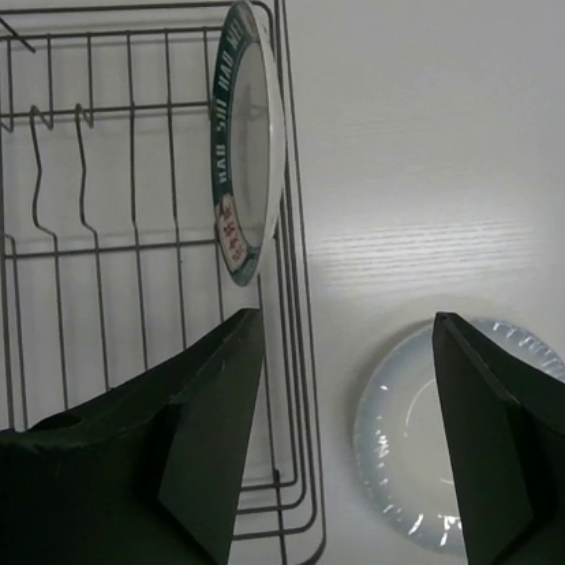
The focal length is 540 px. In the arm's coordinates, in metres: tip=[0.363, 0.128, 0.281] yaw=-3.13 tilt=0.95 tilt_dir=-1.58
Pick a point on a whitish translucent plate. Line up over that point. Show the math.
Whitish translucent plate: at (401, 452)
Spot straight below the gripper: (331, 305)
Offset right in the picture ~ 0.058 m
Offset up in the picture ~ -0.120 m
Picture right, in the arm's axes = (cos(yaw), sin(yaw)) = (cos(-3.13), sin(-3.13)) = (-1.000, -0.012)
Picture up, in the arm's axes = (-sin(yaw), cos(yaw)) = (0.012, -1.000)
Move = offset right * picture right + offset up * picture up = 0.058 * (-1.000, -0.012) + (-0.120) * (0.012, -1.000) = (-0.059, 0.119) m
Target = tip + move = (0.363, 0.128) + (-0.059, 0.119) = (0.304, 0.247) m
Length of the move = sqrt((-0.059)**2 + 0.119**2) = 0.133 m
Lined up already (within 0.02 m)? 0.133 >= 0.02, so no
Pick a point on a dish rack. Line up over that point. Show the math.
Dish rack: at (74, 268)
Spot straight below the gripper: (331, 305)
Offset right in the picture ~ -0.204 m
Offset up in the picture ~ 0.030 m
Picture right, in the arm's axes = (cos(yaw), sin(yaw)) = (cos(-3.13), sin(-3.13)) = (-1.000, -0.012)
Picture up, in the arm's axes = (-sin(yaw), cos(yaw)) = (0.012, -1.000)
Move = offset right * picture right + offset up * picture up = -0.204 * (-1.000, -0.012) + 0.030 * (0.012, -1.000) = (0.204, -0.028) m
Target = tip + move = (0.363, 0.128) + (0.204, -0.028) = (0.567, 0.100) m
Length of the move = sqrt(0.204**2 + (-0.028)**2) = 0.206 m
Lined up already (within 0.02 m)? 0.206 >= 0.02, so no
